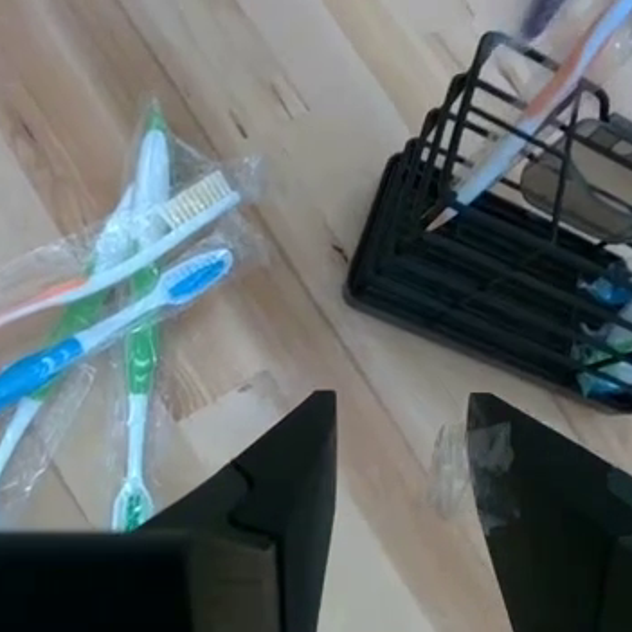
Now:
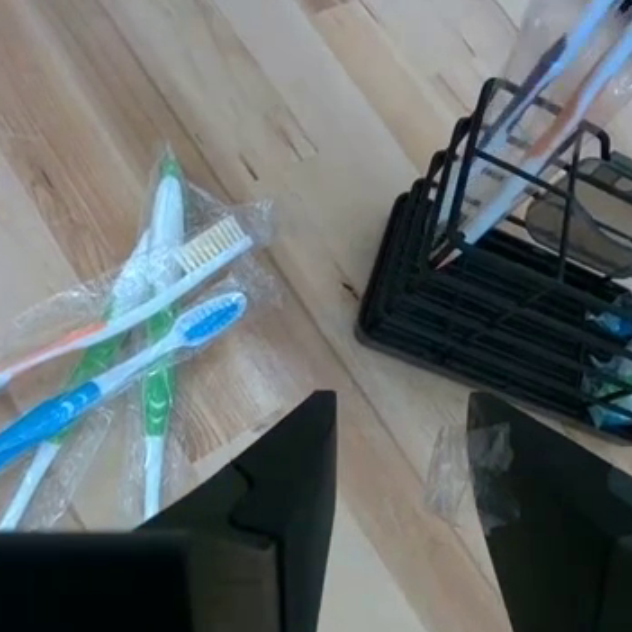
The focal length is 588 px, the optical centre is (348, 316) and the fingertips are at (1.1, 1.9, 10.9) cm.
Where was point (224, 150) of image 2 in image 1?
[213, 106]
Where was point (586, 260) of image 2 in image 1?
[580, 225]
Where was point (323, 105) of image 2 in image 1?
[316, 62]
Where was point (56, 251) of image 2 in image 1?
[37, 204]
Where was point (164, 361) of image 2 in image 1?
[147, 318]
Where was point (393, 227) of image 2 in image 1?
[385, 188]
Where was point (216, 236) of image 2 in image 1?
[203, 192]
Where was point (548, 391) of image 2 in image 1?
[537, 358]
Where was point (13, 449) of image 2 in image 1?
out of view
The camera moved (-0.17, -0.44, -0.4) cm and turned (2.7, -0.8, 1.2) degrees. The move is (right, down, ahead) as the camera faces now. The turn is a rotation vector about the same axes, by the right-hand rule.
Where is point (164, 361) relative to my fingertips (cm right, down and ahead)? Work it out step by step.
Same point in image 1: (147, 318)
Lens distortion: small
Corrected for the turn = (147, 318) rotated by (-2.7, 0.8, -1.2) degrees = (156, 350)
Disparity in y = 350 - 361 = -11 px
Pixels from centre = 350 - 316 = 34 px
Depth = (focal length · move down - pixels from centre · move ahead) / disparity = (588 · (-0.44) - 34 · (-0.4)) / (-11) = (-258.72 - (-13.6)) / (-11) = -245.12 / (-11) = 22.3 cm
Right of the camera = (x - centre x) · depth / focal length = (164 - 348) · 22.3 / 588 = -7.0 cm
Down from the camera = (y - centre y) · depth / focal length = (361 - 316) · 22.3 / 588 = 1.7 cm
From the fingertips = (right, down, depth) - fingertips = (-7.0, 1.7, 22.3) - (1.1, 1.9, 10.9) = (-8.1, -0.2, 11.4) cm
Between the fingers? no
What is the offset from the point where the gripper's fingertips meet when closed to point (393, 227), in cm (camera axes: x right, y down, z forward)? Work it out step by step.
Same point in image 1: (385, 188)
Lens distortion: small
Corrected for the turn = (385, 188) rotated by (-2.7, 0.8, -1.2) degrees = (390, 216)
Disparity in y = 216 - 227 = -11 px
Pixels from centre = 216 - 316 = -100 px
Depth = (focal length · move down - pixels from centre · move ahead) / disparity = (588 · (-0.44) - (-100) · (-0.4)) / (-11) = (-258.72 - 40) / (-11) = -298.72 / (-11) = 27.2 cm
Right of the camera = (x - centre x) · depth / focal length = (393 - 348) · 27.2 / 588 = 2.1 cm
Down from the camera = (y - centre y) · depth / focal length = (227 - 316) · 27.2 / 588 = -4.1 cm
From the fingertips = (right, down, depth) - fingertips = (2.1, -4.1, 27.2) - (1.1, 1.9, 10.9) = (1.0, -6.0, 16.3) cm
Between the fingers? no
